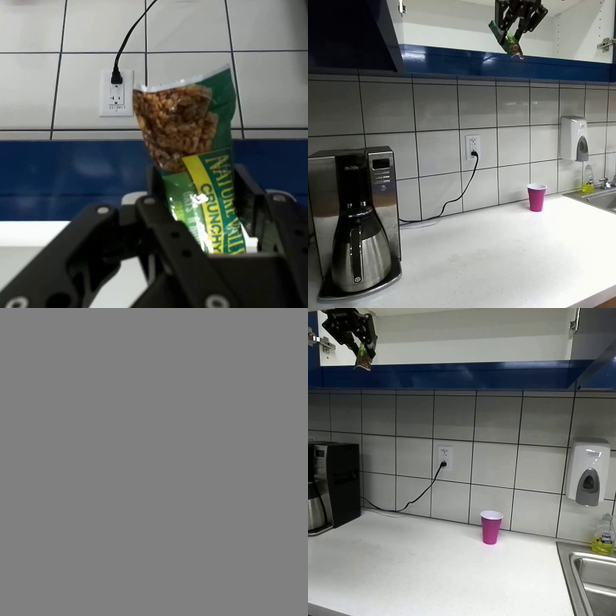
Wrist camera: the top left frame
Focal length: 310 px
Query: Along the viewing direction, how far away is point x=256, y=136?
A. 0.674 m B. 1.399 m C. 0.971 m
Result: A
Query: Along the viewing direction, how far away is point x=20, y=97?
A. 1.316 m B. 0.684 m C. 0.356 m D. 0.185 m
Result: B
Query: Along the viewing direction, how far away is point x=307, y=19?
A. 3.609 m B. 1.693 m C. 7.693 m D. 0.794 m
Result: D
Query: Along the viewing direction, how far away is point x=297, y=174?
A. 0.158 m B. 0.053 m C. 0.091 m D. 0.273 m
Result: D
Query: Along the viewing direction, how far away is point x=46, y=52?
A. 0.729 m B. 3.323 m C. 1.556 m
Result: A
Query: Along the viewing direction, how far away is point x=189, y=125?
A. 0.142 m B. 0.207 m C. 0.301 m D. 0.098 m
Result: A
